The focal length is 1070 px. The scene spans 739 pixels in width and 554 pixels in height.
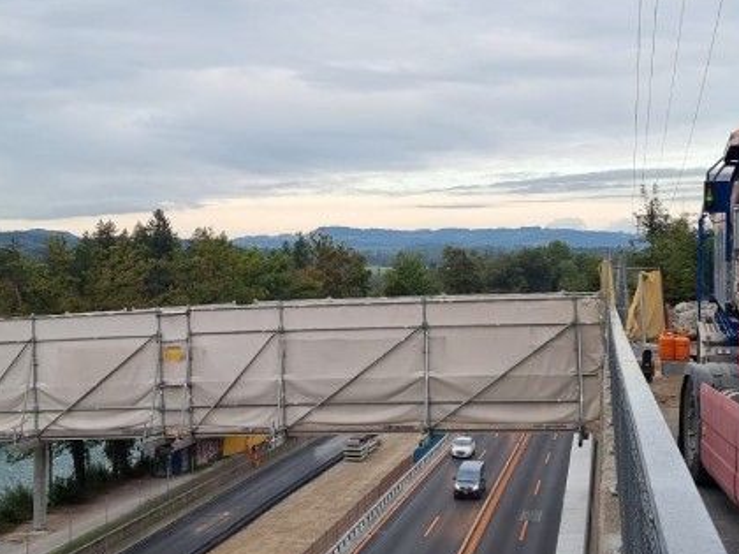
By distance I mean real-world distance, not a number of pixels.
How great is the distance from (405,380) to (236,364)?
4.00 metres

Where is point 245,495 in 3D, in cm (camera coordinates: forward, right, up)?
(5188, -599, -1047)

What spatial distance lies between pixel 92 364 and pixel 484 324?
968 cm

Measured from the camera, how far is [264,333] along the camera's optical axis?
24206 millimetres

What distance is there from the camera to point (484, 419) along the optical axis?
76.2 ft

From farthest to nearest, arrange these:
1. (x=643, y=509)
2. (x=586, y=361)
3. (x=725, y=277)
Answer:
(x=586, y=361)
(x=725, y=277)
(x=643, y=509)

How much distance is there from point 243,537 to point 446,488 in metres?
15.5

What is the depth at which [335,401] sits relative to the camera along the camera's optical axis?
947 inches

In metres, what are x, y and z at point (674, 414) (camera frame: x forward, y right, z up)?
(16.51, 4.68, -2.09)

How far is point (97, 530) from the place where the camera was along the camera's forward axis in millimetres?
42512

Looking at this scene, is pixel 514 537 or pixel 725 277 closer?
pixel 725 277

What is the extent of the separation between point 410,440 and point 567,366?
48.0 metres

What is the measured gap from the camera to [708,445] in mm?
9573

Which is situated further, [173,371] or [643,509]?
[173,371]

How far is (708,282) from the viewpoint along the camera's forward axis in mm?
18726

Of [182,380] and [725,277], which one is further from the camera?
[182,380]

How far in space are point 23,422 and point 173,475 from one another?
2983 centimetres

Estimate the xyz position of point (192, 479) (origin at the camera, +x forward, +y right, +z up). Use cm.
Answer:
(5333, -878, -999)

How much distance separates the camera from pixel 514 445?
68.3 m

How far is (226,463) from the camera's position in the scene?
57.1m

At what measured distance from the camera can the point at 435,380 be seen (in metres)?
23.4

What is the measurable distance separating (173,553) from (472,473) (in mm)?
17002

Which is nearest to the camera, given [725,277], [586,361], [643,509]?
[643,509]
